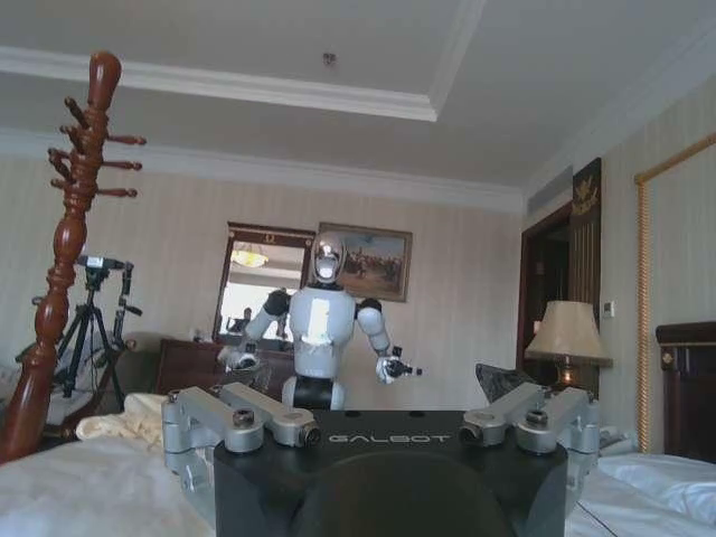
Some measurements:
Operator: How far does the spot at column 97, row 105 lie from the point of view of this shot (m)? No need to be exact. Format: JSON
Robot: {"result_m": 1.4}
Operator: Distance, the spot at column 593, row 298 to the spot at column 510, row 30 (m)? No need to be exact. Format: JSON
Robot: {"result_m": 1.6}
Operator: Could you estimate how far the spot at column 323, row 92 is from the camera (m)? No need to be exact. Format: JSON
Robot: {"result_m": 2.9}
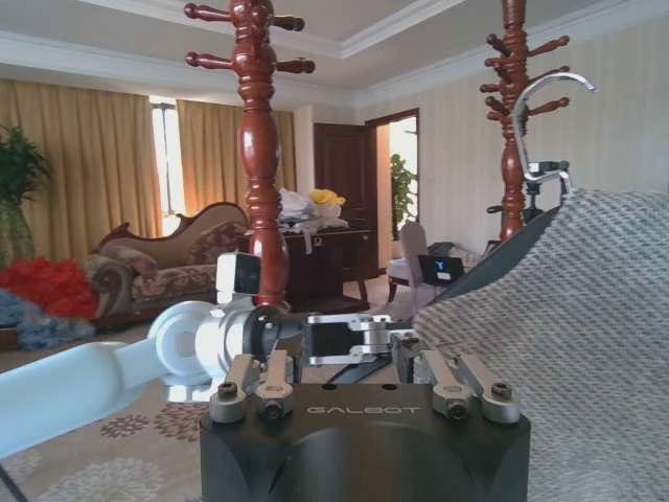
Operator: How far does the spot at column 417, row 112 lie from the point of view of this shot (m)? No need to be exact. Format: JSON
Robot: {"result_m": 4.7}
Operator: Distance, the spot at column 84, row 226 to the spot at column 72, row 313 (m)? No need to be exact. Format: JSON
Robot: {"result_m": 1.5}
Operator: Could you estimate how far the spot at column 72, row 313 is from the camera (m)? No need to be exact. Format: JSON
Robot: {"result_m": 3.3}
